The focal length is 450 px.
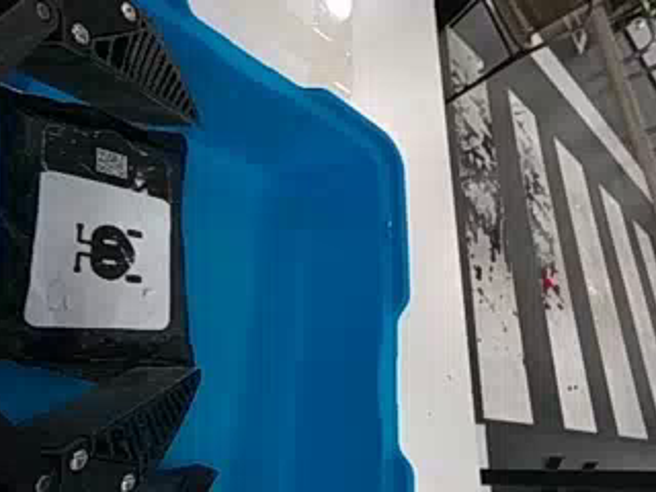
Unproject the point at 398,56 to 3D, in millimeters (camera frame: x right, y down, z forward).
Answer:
(83, -222, 514)

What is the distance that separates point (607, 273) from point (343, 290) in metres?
3.677

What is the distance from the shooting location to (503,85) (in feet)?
9.840

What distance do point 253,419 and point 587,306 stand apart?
308.0 centimetres

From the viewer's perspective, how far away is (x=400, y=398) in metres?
0.339

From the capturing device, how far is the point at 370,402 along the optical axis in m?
0.239

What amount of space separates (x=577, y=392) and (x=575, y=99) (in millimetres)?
3156

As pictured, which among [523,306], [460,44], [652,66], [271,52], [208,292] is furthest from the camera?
[652,66]

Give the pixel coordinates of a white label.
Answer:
(60, 255)

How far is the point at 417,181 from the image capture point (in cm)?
45.4

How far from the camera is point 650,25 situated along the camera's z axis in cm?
570.9

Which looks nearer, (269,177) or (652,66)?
(269,177)

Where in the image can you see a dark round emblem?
(111, 253)

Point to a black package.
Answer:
(107, 347)

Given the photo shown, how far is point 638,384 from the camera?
9.748ft

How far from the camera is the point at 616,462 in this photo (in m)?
2.350

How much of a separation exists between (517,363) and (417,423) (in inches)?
73.04

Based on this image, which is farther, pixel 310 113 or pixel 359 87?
pixel 359 87

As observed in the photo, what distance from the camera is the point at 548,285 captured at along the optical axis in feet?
8.113

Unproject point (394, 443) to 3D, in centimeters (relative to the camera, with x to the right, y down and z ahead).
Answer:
(3.5, 10.3, 22.9)

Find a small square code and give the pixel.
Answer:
[111, 162]
